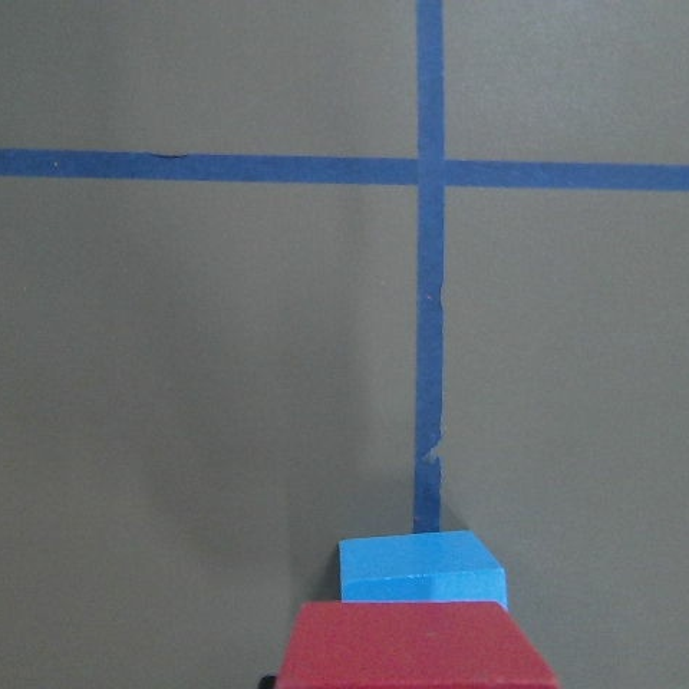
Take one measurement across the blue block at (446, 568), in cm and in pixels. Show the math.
Physical size ≈ 5.1 cm
Edges: (340, 563), (506, 571)
Size in the image = sqrt((506 - 340)^2 + (571 - 563)^2) = 166 px
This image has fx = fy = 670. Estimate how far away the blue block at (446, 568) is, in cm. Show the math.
Depth = focal length * physical size / size in the image = 670 * 5.1 / 166 = 20.6 cm
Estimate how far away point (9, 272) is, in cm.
23.7
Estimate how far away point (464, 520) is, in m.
0.243
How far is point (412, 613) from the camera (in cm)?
15.2
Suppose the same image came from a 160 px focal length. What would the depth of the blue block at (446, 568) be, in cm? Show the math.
Depth = focal length * physical size / size in the image = 160 * 5.1 / 166 = 4.9 cm
